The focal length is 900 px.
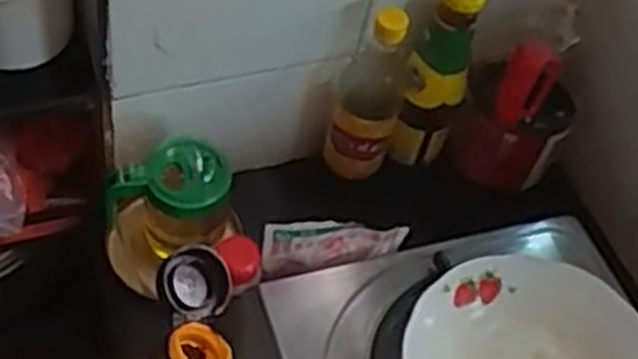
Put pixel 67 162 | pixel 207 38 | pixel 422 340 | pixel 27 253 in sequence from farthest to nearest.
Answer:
pixel 27 253 > pixel 67 162 > pixel 207 38 > pixel 422 340

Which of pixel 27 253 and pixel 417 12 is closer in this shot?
pixel 417 12

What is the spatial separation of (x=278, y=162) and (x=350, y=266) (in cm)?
21.9

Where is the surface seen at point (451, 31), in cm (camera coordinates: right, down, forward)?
(12.5, -14.3, 88.9)

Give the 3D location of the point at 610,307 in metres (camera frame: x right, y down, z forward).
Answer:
(0.242, 0.106, 0.819)

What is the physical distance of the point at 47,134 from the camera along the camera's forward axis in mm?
974

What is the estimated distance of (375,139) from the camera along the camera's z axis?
0.951m

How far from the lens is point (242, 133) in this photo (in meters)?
0.987

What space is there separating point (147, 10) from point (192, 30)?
5.0cm

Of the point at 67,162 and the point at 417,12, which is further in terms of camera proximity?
the point at 67,162

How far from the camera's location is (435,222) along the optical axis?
3.535 ft

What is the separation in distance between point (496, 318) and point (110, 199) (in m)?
0.382

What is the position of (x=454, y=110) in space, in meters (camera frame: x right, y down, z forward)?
(0.137, -0.072, 0.960)

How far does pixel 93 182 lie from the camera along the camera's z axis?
102.8 cm

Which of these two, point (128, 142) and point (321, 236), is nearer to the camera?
point (321, 236)

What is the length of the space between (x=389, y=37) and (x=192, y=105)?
213mm

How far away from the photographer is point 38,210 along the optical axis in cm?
100.7

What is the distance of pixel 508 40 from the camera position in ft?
3.198

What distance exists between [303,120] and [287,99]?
48 mm

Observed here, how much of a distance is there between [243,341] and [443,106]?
322 mm

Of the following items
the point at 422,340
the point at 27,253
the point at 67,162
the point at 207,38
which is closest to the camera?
the point at 422,340

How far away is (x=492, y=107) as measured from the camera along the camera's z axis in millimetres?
947

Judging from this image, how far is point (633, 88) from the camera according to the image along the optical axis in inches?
37.26
